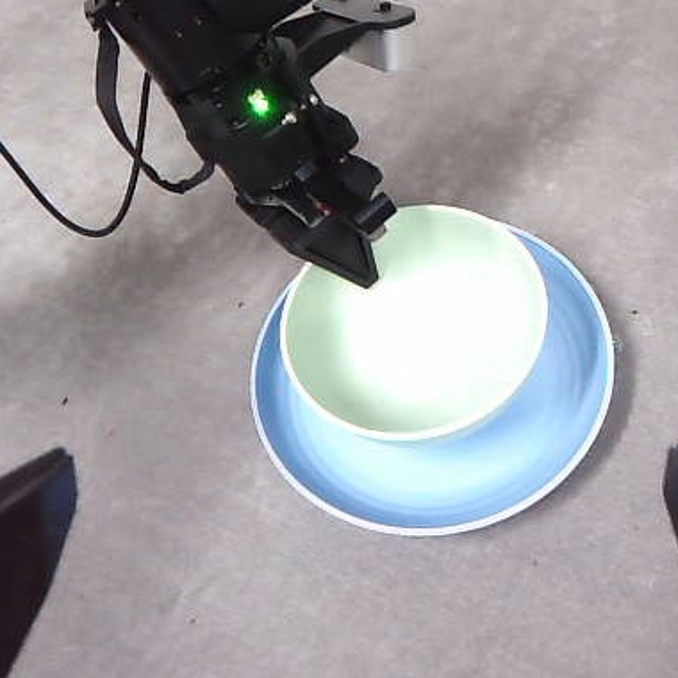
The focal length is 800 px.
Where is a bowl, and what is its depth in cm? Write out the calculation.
Pixel: (409, 325)
Opposite edges: (305, 397), (533, 260)
Apparent span = sqrt((533 - 305)^2 + (397 - 260)^2) = 266 px
Real span: about 13.7 cm
Depth = focal length * real span / apparent span = 800 * 13.7 / 266 = 41.2 cm
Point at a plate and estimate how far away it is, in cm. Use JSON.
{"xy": [552, 425], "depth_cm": 42.7}
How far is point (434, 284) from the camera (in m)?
0.452
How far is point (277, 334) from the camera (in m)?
0.473
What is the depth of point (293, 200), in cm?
38.2
